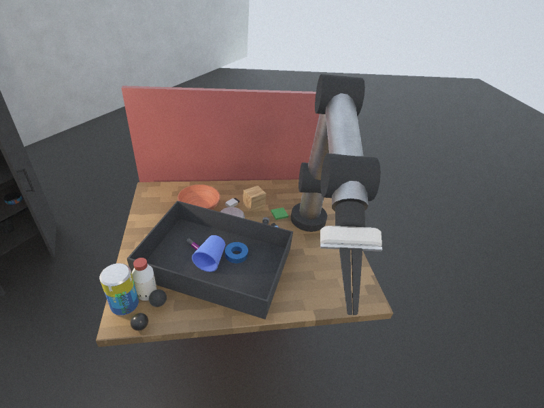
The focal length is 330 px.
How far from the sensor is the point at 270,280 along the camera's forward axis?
0.931m

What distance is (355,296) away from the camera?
22.97 inches

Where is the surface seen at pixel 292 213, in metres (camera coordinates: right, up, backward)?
(0.070, -0.033, -1.119)

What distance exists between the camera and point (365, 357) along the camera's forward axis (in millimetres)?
1637

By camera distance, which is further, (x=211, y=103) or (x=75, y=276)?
(x=75, y=276)

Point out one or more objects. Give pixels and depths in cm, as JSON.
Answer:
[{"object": "block", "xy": [254, 198], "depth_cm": 112.9}, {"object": "ball", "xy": [139, 321], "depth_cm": 76.4}, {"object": "tile", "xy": [279, 213], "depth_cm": 115.2}]

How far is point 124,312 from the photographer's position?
2.636 feet

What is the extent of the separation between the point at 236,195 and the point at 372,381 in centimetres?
109.2

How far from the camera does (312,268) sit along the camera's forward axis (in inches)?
38.72

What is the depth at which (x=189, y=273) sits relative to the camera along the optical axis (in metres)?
0.926

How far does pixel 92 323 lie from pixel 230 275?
1.124 metres

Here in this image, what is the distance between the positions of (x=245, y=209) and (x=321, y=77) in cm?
53.3

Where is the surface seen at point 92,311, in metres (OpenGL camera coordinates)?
(-0.916, -0.549, -1.698)

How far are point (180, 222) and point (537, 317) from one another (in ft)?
6.847

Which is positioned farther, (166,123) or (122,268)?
(166,123)

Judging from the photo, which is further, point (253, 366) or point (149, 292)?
point (253, 366)

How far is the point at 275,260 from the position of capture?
0.992m

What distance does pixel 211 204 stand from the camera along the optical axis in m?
1.162
